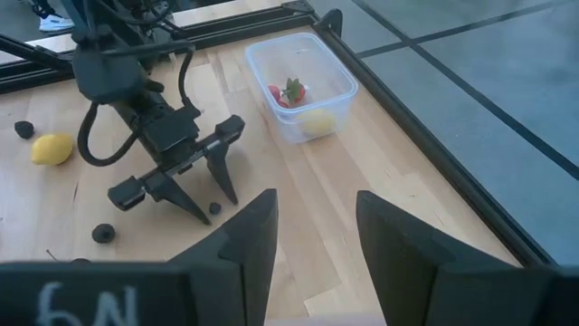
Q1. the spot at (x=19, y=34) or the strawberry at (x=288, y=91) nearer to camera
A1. The strawberry at (x=288, y=91).

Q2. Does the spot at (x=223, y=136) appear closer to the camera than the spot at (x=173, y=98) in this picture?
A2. Yes.

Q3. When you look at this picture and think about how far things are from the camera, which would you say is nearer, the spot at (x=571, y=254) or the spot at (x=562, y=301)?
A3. The spot at (x=562, y=301).

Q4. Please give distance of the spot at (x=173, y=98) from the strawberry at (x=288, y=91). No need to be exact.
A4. 21 centimetres.

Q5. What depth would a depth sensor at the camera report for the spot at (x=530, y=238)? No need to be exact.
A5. 33 centimetres.

